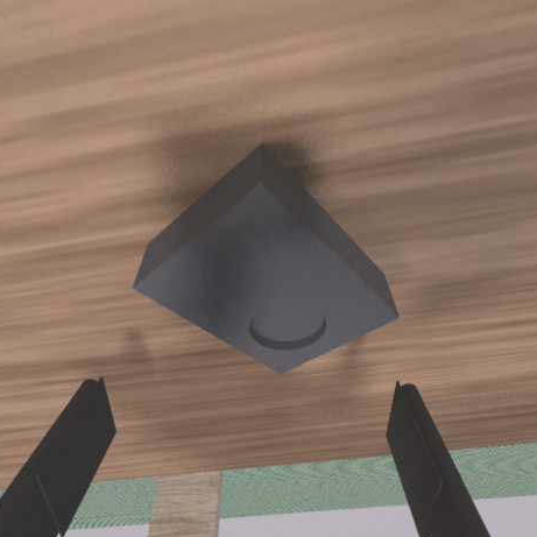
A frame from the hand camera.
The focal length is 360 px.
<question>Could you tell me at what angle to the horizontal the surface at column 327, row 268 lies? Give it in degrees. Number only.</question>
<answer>0</answer>
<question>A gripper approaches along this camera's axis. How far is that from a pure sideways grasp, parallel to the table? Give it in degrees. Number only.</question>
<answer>47</answer>
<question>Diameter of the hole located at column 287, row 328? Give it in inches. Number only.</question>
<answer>1.0</answer>
